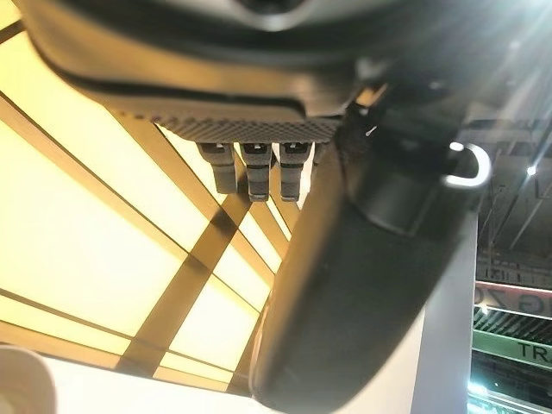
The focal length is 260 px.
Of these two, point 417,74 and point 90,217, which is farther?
point 90,217

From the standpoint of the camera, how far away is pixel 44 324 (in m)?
0.46

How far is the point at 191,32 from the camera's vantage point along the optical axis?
4.5 centimetres

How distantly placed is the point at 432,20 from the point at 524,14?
0.02 meters

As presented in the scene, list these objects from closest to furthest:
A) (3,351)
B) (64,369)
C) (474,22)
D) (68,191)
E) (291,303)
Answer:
(474,22)
(291,303)
(3,351)
(64,369)
(68,191)

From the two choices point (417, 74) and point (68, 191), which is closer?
point (417, 74)

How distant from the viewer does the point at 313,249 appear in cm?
6.2

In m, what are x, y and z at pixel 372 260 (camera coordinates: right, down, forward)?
(0.018, 0.009, 0.056)

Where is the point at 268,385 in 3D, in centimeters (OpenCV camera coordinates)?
(-0.6, 5.2, 8.2)

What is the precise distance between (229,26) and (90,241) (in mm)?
690

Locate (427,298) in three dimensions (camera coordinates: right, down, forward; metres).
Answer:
(0.033, 0.019, 0.061)

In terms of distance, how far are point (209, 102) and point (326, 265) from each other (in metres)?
0.05

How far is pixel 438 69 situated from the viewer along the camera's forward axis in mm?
51

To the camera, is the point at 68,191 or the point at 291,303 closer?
the point at 291,303

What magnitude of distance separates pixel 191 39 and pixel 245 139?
3.8cm

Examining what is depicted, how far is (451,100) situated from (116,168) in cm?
68.0

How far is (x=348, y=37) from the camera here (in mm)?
46

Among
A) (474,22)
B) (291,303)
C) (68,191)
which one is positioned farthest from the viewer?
(68,191)

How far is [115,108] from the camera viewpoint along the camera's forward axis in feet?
0.21

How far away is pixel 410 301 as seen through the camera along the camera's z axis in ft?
0.20

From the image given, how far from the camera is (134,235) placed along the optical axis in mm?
660

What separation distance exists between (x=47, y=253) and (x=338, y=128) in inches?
26.57

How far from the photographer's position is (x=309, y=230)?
0.06 m
